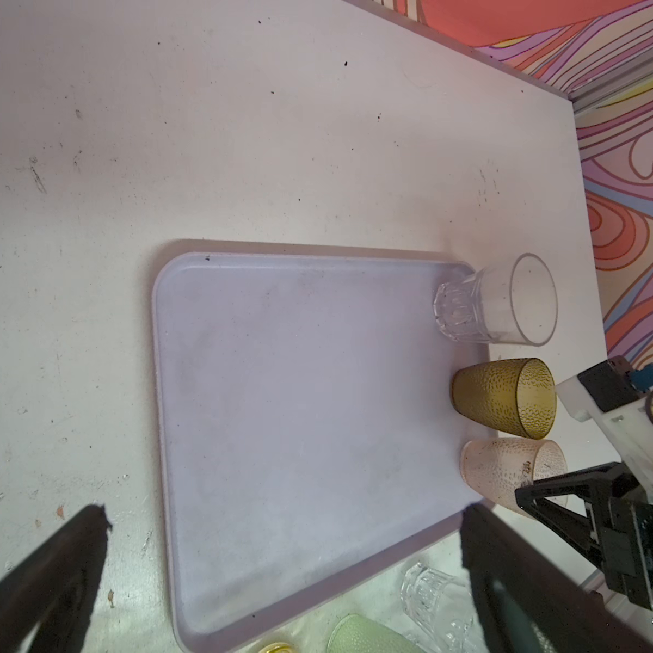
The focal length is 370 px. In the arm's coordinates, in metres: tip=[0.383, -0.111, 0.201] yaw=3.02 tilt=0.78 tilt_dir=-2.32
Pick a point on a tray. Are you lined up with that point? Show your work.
Tray: at (314, 433)
Going straight down, the gripper lands at: (146, 433)
Gap right in the picture ≈ 0.140 m
Gap up in the picture ≈ -0.010 m
Picture right, in the arm's axes = (cos(yaw), sin(yaw)) = (cos(3.02), sin(3.02)) = (-0.993, 0.121)
Picture up, in the arm's axes = (-sin(yaw), cos(yaw)) = (-0.121, -0.993)
Move = gap right × picture right + gap up × picture up = 0.140 × (-0.993, 0.121) + (-0.010) × (-0.121, -0.993) = (-0.138, 0.027) m
Goal = tip + move = (0.383, -0.111) + (-0.138, 0.027) = (0.245, -0.084) m
Distance to move = √((-0.138)² + 0.027²) = 0.141 m
Lined up (within 0.02 m)? 0.141 ≥ 0.02, so no
